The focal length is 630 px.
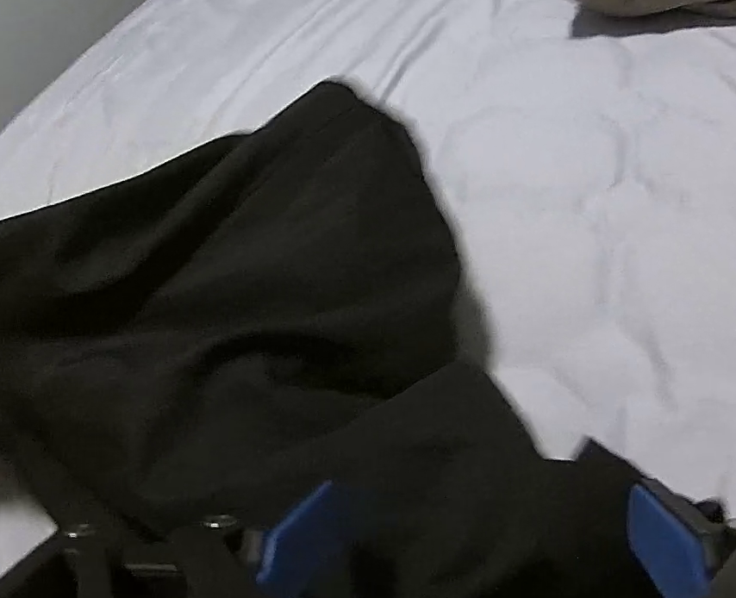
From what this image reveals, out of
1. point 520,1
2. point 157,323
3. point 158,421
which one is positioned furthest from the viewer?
point 520,1

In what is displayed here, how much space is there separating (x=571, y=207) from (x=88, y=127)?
62.0cm

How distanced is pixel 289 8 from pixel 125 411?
27.17 inches

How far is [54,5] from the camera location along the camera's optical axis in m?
1.73

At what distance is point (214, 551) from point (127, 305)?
213 mm

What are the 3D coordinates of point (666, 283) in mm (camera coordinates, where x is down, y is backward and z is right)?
(-9, -305, 152)

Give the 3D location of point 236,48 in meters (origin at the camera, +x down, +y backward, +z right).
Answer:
(-0.301, -0.734, -0.168)

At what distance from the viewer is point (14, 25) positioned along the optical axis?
161.4 cm

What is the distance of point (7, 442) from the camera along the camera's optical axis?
267 mm

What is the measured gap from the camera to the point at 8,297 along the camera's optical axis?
280 millimetres

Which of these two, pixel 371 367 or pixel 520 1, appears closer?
pixel 371 367

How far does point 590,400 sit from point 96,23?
2.16m

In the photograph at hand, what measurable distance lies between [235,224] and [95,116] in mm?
592

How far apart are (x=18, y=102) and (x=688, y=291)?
1952mm

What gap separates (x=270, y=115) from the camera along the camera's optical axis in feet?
1.84

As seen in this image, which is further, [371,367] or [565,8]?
[565,8]

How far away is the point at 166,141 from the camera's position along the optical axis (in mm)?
603

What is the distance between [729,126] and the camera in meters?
0.37

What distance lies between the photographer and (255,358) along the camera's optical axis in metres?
0.24

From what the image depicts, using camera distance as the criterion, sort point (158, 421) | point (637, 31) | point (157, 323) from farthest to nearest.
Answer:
1. point (637, 31)
2. point (157, 323)
3. point (158, 421)

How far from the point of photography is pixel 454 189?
1.334ft

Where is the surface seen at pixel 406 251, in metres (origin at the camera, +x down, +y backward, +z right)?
(-0.019, -0.263, 0.015)

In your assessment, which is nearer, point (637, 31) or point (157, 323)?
point (157, 323)
